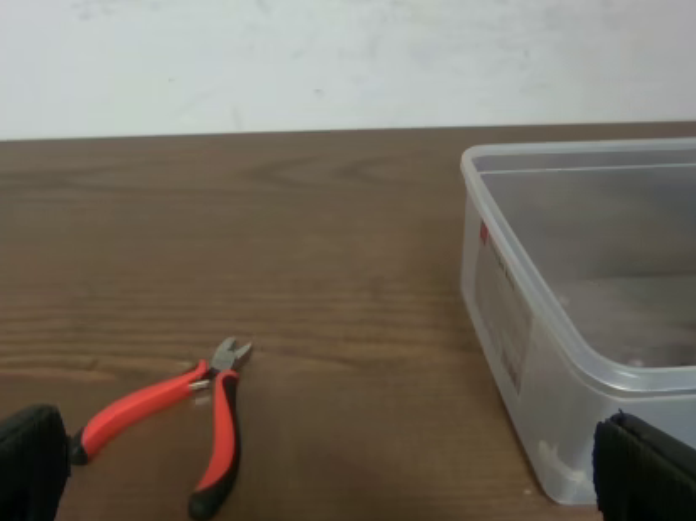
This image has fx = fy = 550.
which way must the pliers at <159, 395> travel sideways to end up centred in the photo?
Right.
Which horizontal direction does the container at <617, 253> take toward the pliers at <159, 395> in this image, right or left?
Left.
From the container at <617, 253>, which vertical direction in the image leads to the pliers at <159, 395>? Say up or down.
Down.
